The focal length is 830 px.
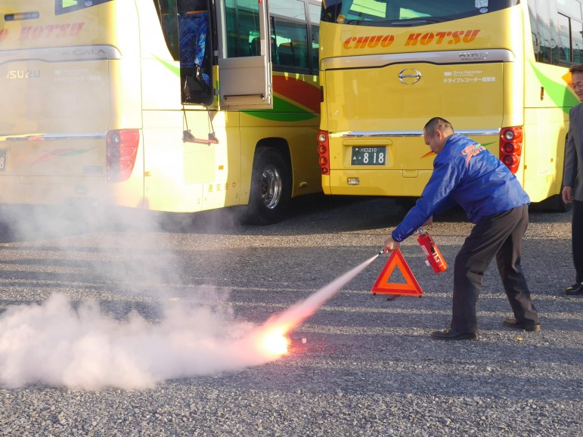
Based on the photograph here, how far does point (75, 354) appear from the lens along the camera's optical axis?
5014mm

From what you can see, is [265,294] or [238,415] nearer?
[238,415]

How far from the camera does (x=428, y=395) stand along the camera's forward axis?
4.44m

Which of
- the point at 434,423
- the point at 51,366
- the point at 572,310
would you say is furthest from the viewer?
the point at 572,310

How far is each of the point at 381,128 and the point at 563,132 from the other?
2881mm

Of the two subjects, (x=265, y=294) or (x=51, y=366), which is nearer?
(x=51, y=366)

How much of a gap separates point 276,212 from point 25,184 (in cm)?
363

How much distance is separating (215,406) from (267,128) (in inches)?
278

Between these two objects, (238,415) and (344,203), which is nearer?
(238,415)

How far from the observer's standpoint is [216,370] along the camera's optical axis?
16.1 ft

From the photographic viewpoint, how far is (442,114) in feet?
32.2

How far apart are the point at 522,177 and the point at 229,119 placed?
3.63 m

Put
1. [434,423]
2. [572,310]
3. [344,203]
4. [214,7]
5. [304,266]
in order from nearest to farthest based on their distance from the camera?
[434,423], [572,310], [304,266], [214,7], [344,203]

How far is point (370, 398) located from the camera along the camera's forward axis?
441cm

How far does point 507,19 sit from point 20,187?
572cm

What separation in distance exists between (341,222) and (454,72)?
2.84 metres

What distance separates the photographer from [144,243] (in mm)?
9848

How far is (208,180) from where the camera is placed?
9.89 m

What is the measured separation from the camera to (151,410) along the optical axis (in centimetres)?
427

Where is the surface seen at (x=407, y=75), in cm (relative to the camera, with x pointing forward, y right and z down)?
(993, 139, -172)

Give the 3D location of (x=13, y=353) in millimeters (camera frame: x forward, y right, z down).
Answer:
(5090, -1689, 820)

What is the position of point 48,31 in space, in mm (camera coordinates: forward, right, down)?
(8751, -2536, -1957)

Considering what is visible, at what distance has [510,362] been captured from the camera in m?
4.99
